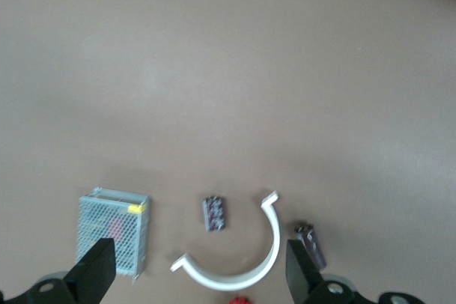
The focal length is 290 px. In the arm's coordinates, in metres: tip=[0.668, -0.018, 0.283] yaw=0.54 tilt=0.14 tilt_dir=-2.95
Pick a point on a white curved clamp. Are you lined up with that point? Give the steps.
White curved clamp: at (220, 282)
Going straight down, the gripper lands at: (236, 177)
Error right in the image ≈ -0.027 m
Error up in the image ≈ -0.160 m
Image right, in the arm's axes = (cos(yaw), sin(yaw)) = (cos(0.54), sin(0.54)) = (0.858, 0.514)
Image up, in the arm's axes = (-sin(yaw), cos(yaw)) = (-0.514, 0.858)
Move = error right × image right + error up × image up = -0.027 × (0.858, 0.514) + (-0.160) × (-0.514, 0.858) = (0.059, -0.151) m
New position = tip + move = (0.668, -0.018) + (0.059, -0.151) = (0.727, -0.169) m
Distance to move = √(0.059² + (-0.151)²) = 0.162 m
Lined up (within 0.02 m)? 0.162 ≥ 0.02, so no
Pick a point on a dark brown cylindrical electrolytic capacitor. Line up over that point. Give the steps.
Dark brown cylindrical electrolytic capacitor: at (305, 232)
Going straight down, the gripper lands at: (236, 177)
Error right in the image ≈ 0.098 m
Error up in the image ≈ -0.075 m
Image right, in the arm's axes = (cos(yaw), sin(yaw)) = (cos(0.54), sin(0.54)) = (0.858, 0.514)
Image up, in the arm's axes = (-sin(yaw), cos(yaw)) = (-0.514, 0.858)
Move = error right × image right + error up × image up = 0.098 × (0.858, 0.514) + (-0.075) × (-0.514, 0.858) = (0.123, -0.014) m
New position = tip + move = (0.668, -0.018) + (0.123, -0.014) = (0.791, -0.032) m
Distance to move = √(0.123² + (-0.014)²) = 0.124 m
Lined up already (within 0.02 m)? 0.124 ≥ 0.02, so no
